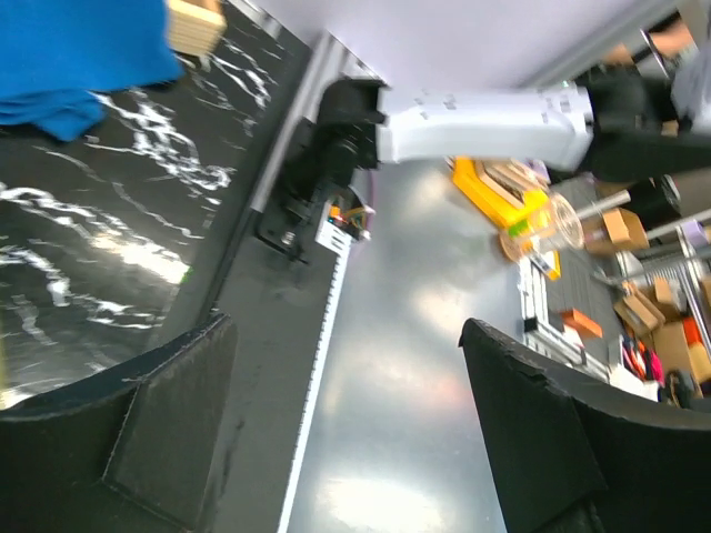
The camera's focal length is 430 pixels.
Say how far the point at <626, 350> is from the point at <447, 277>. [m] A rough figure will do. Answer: Close to 2.97 m.
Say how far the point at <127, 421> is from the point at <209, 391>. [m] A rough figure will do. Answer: Close to 0.04 m.
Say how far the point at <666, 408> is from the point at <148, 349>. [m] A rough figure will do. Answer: Close to 0.36 m.
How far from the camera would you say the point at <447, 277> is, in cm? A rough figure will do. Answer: I'd estimate 66 cm.
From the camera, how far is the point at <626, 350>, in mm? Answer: 2999 mm, roughly.
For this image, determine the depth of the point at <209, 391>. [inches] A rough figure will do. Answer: Its depth is about 5 in.
